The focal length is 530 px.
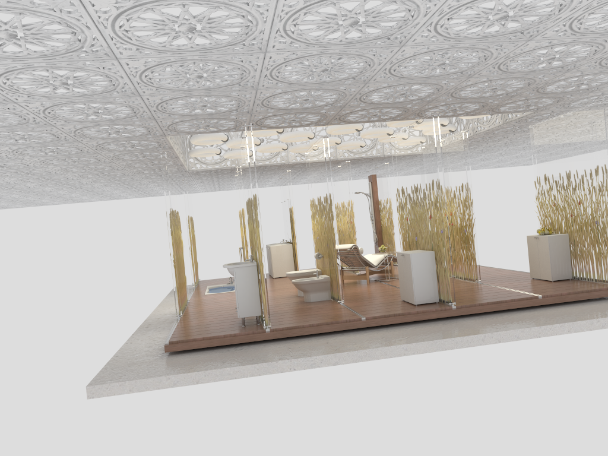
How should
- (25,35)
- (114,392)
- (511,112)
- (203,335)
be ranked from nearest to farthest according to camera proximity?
(25,35) < (114,392) < (203,335) < (511,112)

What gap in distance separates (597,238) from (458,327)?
291cm

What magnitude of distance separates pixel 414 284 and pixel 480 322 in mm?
1035

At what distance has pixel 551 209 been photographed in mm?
8732

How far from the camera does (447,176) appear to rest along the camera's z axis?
31.8 ft

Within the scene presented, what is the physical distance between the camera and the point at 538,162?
8987 mm

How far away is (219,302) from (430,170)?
14.9 ft

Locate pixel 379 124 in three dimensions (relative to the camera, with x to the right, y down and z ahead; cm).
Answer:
(192, -264, 1348)

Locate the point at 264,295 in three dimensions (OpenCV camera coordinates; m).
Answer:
(-0.50, 0.87, 6.71)

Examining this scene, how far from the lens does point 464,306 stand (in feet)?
23.1

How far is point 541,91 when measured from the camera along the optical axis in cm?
723

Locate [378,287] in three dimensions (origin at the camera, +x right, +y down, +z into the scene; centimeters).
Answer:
(135, 108, 955)

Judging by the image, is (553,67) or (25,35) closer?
(25,35)

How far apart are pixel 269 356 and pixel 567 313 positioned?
12.6 feet

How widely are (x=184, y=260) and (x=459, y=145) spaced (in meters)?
5.34

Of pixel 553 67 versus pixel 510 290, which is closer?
pixel 553 67

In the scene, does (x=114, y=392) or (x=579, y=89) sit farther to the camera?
(x=579, y=89)

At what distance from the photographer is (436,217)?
23.6 ft

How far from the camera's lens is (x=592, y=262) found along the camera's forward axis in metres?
7.89

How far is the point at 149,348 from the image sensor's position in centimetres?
694

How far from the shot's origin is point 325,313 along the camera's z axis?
7.38 meters

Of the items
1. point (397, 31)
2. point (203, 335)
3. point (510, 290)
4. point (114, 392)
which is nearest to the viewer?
point (397, 31)

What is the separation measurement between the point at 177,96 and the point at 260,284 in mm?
2468
